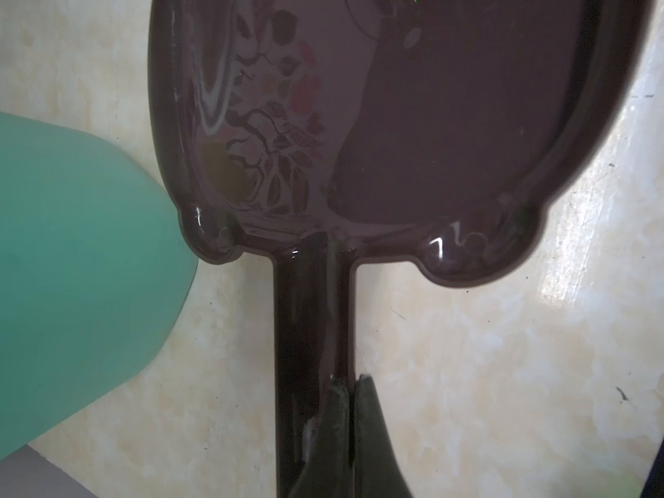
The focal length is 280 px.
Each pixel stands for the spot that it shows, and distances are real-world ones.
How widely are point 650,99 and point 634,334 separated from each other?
0.385ft

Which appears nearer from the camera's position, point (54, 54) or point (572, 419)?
point (572, 419)

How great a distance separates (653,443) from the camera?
0.150 metres

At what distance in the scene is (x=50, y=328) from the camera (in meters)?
0.161

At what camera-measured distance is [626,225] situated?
141 mm

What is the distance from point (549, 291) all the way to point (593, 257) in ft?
0.092

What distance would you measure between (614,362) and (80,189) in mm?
332

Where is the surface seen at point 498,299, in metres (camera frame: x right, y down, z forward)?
(0.104, 0.029, 0.169)

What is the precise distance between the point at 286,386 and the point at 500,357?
0.475 feet

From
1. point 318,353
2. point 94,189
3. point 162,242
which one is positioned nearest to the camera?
point 318,353

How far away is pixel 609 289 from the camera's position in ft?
0.483

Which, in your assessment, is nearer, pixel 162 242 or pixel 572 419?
pixel 572 419

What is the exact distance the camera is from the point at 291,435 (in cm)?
10.0

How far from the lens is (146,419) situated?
0.311m

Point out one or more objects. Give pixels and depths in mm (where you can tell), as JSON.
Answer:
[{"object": "dark brown dustpan", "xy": [418, 108]}, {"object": "green bin", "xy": [52, 258], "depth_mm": 153}]

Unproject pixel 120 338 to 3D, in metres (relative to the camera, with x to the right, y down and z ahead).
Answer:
(-0.152, 0.060, 0.213)

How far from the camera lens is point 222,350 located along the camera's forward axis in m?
0.259

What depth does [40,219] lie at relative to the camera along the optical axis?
15.3 cm
